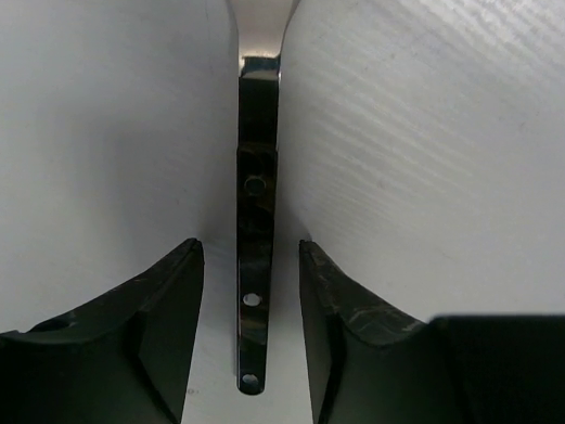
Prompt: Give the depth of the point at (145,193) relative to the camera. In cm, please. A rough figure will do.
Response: That's 14 cm.

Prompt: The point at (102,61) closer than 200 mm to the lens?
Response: yes

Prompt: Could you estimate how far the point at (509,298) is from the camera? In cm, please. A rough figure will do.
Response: I'd estimate 16 cm.

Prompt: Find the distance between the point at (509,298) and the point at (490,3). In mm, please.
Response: ~102 mm

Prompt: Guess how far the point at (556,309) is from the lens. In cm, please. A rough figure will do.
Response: Close to 16 cm.

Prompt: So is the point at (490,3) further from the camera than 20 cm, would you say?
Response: no

